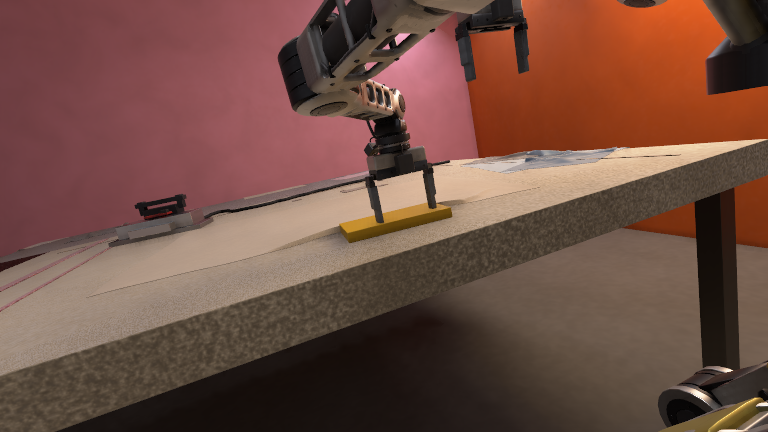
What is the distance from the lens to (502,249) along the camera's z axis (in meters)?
0.68

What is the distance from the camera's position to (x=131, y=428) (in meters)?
1.48

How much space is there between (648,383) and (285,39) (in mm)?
3247

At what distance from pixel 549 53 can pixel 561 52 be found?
11.1 cm

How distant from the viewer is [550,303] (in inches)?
70.22

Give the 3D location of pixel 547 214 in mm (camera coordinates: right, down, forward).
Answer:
(305, -3, 707)

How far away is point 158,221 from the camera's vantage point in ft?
4.77

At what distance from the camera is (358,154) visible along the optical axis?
347.6cm

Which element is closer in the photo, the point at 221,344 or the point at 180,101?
the point at 221,344

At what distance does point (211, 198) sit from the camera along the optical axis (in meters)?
3.07

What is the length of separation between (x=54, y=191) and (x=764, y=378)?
142.38 inches

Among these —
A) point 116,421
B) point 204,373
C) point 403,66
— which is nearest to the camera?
point 204,373

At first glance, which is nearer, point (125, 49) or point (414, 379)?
point (414, 379)

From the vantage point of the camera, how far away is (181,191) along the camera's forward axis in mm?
2992

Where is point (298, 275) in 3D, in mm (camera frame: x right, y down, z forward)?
(-134, 93, 594)

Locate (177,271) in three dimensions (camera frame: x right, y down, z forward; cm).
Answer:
(-43.1, 11.6, 79.1)

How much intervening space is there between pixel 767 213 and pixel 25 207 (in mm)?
4463

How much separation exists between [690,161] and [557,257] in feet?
5.12

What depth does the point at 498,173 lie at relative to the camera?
51.33 inches

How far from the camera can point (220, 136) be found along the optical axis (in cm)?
305.2

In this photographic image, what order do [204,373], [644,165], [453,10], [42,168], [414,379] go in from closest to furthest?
[453,10] < [204,373] < [644,165] < [414,379] < [42,168]

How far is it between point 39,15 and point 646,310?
3982mm

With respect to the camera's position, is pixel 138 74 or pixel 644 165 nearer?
pixel 644 165
